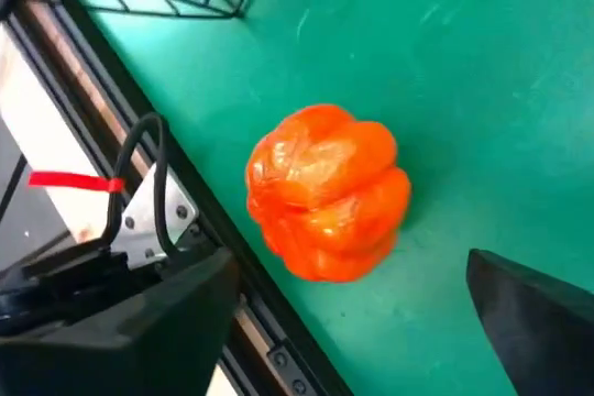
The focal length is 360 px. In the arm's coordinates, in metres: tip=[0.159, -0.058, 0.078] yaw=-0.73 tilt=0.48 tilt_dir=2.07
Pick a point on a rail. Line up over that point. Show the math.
Rail: pixel (143, 165)
Where the gripper would land: (395, 226)
Offset right in the image ≈ -0.199 m
Offset up in the image ≈ 0.017 m
Image right, in the arm's axes = (cos(yaw), sin(yaw)) = (cos(-0.73), sin(-0.73)) = (0.745, -0.667)
Image up, in the arm's axes = (-sin(yaw), cos(yaw)) = (0.667, 0.745)
Move = offset right × image right + offset up × image up = -0.199 × (0.745, -0.667) + 0.017 × (0.667, 0.745) = (-0.137, 0.145) m
New position = tip + move = (0.159, -0.058) + (-0.137, 0.145) = (0.022, 0.087) m
Length of the move = √((-0.137)² + 0.145²) = 0.199 m
Already lined up (within 0.02 m)? 0.199 ≥ 0.02, so no
